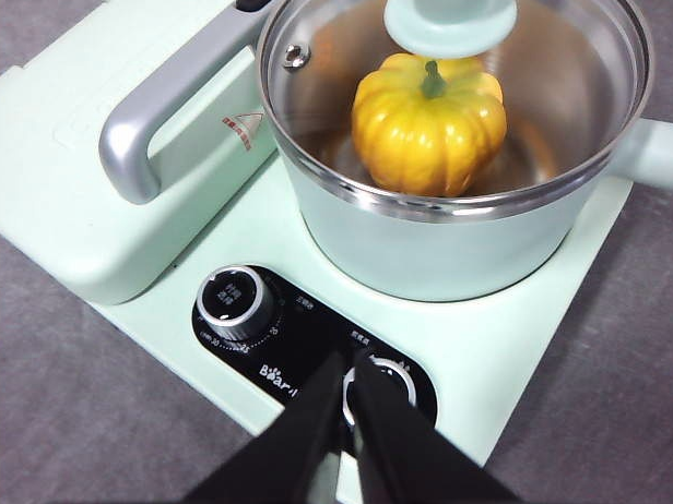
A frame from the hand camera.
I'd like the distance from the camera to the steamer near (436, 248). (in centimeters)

approximately 19.7cm

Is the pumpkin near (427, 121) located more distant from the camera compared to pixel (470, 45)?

yes

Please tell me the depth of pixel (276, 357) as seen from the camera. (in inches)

approximately 9.5in

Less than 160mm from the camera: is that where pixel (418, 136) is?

no

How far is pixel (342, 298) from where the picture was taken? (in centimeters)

approximately 25.4cm

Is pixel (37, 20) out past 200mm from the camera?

yes

